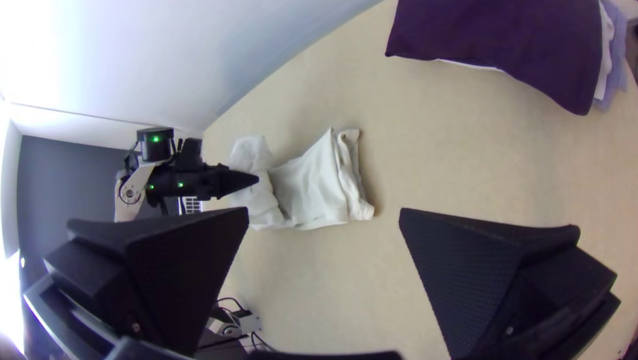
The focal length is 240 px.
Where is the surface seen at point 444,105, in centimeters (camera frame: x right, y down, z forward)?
(18.0, -10.3, 30.3)

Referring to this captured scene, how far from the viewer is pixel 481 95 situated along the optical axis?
0.862 feet

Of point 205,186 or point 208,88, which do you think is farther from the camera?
point 208,88

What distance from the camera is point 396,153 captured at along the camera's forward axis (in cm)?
35.8

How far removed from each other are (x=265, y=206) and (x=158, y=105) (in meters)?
0.818

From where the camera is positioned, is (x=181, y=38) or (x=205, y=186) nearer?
(x=205, y=186)

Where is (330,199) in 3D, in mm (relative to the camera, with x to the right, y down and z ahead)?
(20, 34, 431)

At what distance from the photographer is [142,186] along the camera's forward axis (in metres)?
0.345

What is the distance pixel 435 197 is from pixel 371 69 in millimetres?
241

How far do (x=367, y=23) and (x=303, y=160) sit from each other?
30.4cm

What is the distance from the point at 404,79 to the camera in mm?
346

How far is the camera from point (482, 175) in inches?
10.58

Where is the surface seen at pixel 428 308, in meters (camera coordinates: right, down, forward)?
(0.165, 0.202, 0.309)

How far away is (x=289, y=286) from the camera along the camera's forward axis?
0.524 meters

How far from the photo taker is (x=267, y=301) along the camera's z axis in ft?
1.921

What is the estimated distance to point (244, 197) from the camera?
0.455 metres

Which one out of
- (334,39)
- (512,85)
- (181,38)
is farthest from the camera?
(181,38)

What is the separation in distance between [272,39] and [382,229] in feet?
1.934

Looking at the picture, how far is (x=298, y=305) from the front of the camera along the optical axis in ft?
1.645

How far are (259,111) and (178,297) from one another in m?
0.611

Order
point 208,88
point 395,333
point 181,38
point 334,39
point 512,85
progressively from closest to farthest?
point 512,85 < point 395,333 < point 334,39 < point 181,38 < point 208,88

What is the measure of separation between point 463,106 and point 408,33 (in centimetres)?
12.6

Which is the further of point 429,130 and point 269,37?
point 269,37
